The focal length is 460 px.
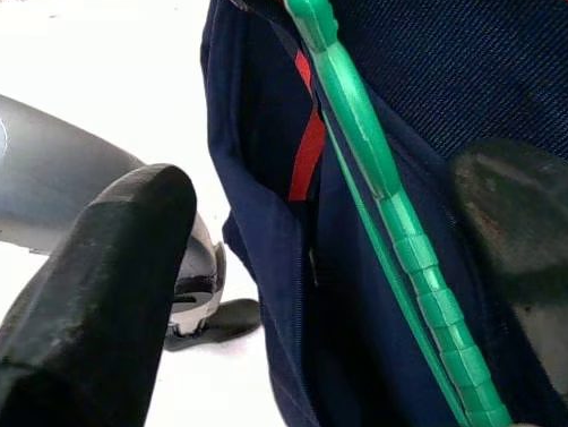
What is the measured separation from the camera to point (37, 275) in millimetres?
63

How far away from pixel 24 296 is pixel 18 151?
20.2 cm

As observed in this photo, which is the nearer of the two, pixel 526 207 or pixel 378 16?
pixel 526 207

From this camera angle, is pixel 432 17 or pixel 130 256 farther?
pixel 432 17

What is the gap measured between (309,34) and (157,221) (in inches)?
1.60

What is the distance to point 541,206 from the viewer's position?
73 millimetres

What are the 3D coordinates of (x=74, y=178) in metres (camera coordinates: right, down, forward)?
(-0.116, -0.019, 0.251)

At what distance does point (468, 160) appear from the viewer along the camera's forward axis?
0.290 ft

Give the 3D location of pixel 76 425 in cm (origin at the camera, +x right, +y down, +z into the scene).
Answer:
(-2.7, 2.8, 6.0)

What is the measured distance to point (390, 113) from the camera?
10.1cm

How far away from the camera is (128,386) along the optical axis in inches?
2.53

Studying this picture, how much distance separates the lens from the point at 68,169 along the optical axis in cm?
24.9

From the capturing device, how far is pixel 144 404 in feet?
0.22

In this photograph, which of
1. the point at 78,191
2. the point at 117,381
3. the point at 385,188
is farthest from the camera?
the point at 78,191

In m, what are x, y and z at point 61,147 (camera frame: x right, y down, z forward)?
(-0.123, -0.036, 0.250)

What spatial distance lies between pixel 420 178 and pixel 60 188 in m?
0.21

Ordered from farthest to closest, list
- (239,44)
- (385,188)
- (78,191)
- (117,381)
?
1. (78,191)
2. (239,44)
3. (385,188)
4. (117,381)

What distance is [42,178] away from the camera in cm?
23.8

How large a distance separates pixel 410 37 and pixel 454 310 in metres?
0.06

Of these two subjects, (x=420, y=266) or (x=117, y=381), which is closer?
(x=117, y=381)

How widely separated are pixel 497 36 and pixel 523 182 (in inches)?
1.44

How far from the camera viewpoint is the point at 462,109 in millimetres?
105

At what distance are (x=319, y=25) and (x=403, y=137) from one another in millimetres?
37
